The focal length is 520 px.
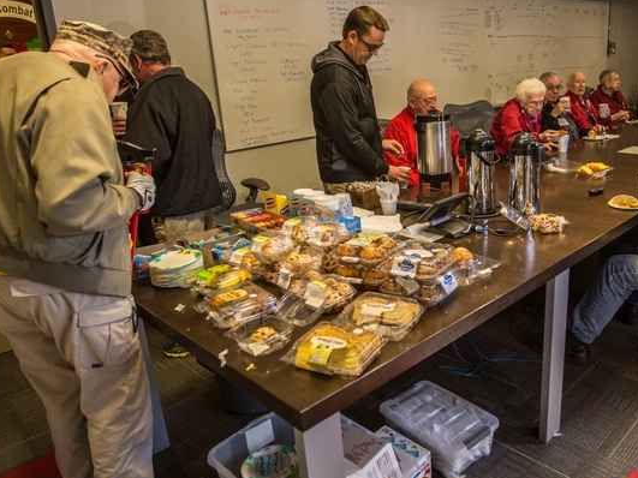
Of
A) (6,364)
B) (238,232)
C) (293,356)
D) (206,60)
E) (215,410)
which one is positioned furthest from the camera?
(206,60)

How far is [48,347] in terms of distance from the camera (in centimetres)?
162

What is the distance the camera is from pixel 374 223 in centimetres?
192

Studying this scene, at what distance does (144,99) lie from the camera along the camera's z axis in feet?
8.39

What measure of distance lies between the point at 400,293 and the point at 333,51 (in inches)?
64.1

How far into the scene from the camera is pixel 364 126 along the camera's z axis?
2.63 meters

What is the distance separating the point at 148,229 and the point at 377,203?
6.00 feet

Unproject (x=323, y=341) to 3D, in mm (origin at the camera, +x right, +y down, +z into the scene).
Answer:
(21, 227, 1187)

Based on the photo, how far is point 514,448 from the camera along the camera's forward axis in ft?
6.23

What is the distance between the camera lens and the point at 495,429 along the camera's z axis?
197 cm

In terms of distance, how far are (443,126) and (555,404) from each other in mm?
1222

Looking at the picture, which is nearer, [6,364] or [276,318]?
[276,318]

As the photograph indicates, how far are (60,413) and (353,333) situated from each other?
3.20 ft

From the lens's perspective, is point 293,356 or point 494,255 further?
point 494,255

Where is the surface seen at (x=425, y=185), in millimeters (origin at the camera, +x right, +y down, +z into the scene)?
(510, -249, 2386)

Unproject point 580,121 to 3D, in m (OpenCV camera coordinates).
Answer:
(2.36, -1.05, 4.34)

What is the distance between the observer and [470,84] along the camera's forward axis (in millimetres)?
5299

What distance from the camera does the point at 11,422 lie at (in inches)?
99.4

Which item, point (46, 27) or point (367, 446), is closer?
point (367, 446)

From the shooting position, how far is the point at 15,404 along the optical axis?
8.68 feet

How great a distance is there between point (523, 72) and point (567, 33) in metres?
1.28

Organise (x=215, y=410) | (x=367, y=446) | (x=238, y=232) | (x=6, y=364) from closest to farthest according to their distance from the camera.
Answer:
(x=367, y=446) → (x=238, y=232) → (x=215, y=410) → (x=6, y=364)

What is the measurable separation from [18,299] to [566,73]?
6.99 m
